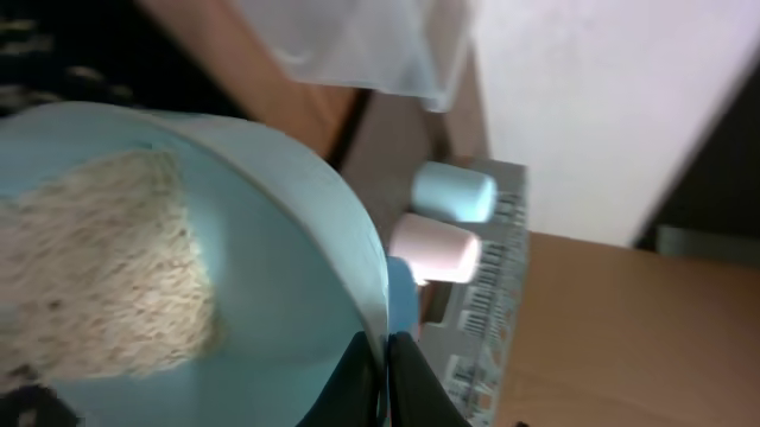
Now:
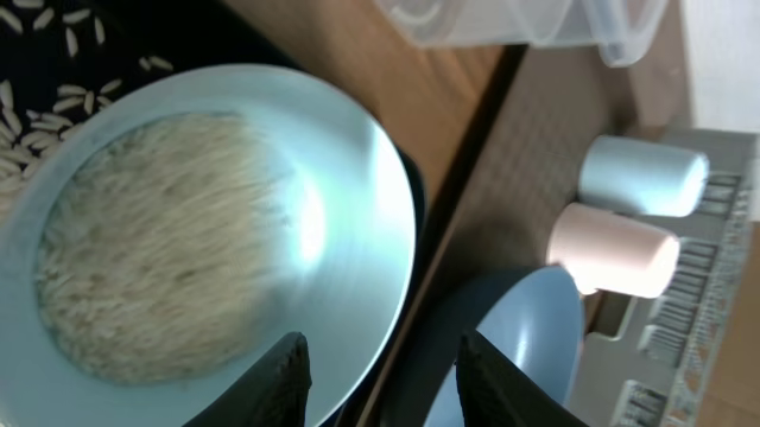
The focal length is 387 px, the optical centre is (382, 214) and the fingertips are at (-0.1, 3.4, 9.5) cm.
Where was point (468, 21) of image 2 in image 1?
[334, 68]
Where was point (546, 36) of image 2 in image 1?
[387, 86]
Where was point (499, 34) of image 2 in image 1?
[355, 80]
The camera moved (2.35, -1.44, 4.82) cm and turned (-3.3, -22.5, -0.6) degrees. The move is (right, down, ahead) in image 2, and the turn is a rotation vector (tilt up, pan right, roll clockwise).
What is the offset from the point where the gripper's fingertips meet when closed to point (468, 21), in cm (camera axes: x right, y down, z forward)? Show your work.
In image 1: (334, 68)
Lens distortion: small
Without the rotation = (334, 68) rotated by (3.3, 22.5, 0.6) degrees = (491, 37)
Parallax in x = 491 - 468 = 23 px
Pixels from centre = 491 - 382 = 109 px
Depth = (focal length * move right - pixels from centre * move ahead) / parallax = (387 * 2.35 - 109 * 4.82) / 23 = (909.45 - 525.38) / 23 = 384.07 / 23 = 16.7 cm
Right of the camera = (x - centre x) * depth / focal length = (468 - 382) * 16.7 / 387 = 3.7 cm
Down from the camera = (y - centre y) * depth / focal length = (21 - 214) * 16.7 / 387 = -8.3 cm
Offset = (right, down, depth) - fingertips = (3.7, -8.3, 16.7) - (-0.1, 3.4, 9.5) = (3.8, -11.7, 7.2) cm
If I closed now, would that point be between the fingertips? no
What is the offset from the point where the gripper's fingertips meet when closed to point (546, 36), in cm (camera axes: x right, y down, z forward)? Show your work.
In image 1: (387, 86)
Lens distortion: small, but the parallax is too slight for a reliable depth
Estimated depth: about 14.1 cm
Right of the camera = (x - centre x) * depth / focal length = (546 - 382) * 14.1 / 387 = 6.0 cm
Down from the camera = (y - centre y) * depth / focal length = (36 - 214) * 14.1 / 387 = -6.5 cm
Offset = (right, down, depth) - fingertips = (6.0, -6.5, 14.1) - (-0.1, 3.4, 9.5) = (6.1, -9.9, 4.6) cm
If I closed now, would that point be between the fingertips? no
